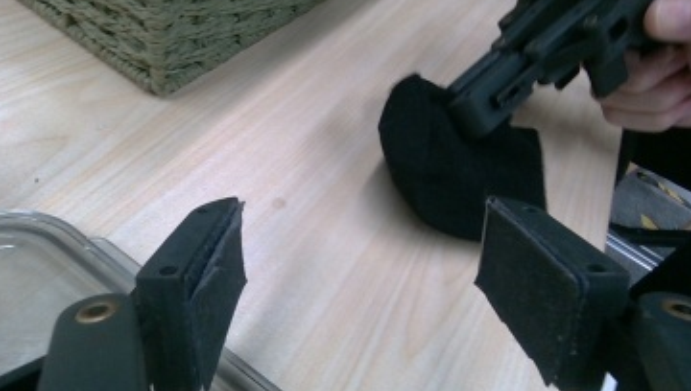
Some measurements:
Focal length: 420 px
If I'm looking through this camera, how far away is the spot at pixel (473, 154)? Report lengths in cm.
Somewhere near 20.1 centimeters.
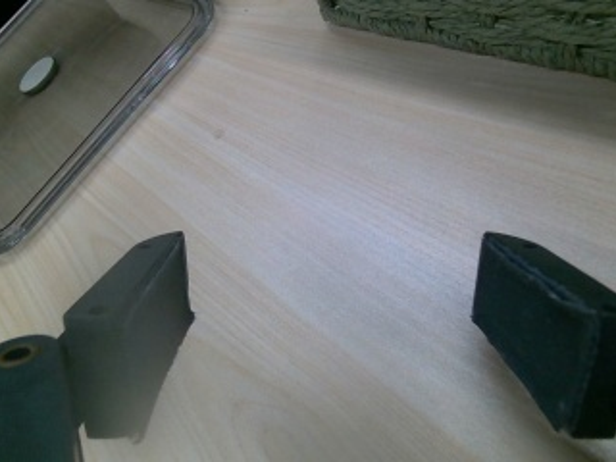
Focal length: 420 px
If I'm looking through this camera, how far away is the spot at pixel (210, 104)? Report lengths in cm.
Somewhere near 21.8 centimeters.
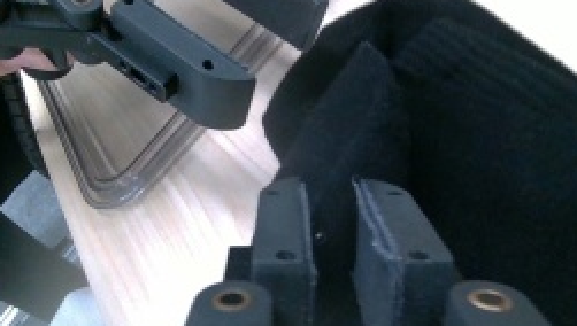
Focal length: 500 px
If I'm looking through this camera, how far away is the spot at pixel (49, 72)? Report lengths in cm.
Somewhere near 22.8 centimeters.
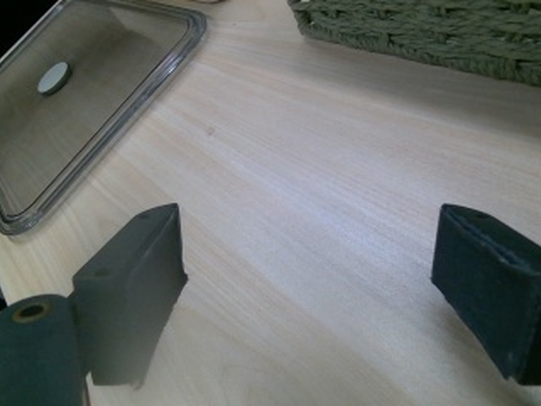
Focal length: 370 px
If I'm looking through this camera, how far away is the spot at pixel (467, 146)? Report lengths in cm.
Somewhere near 13.7 centimeters.
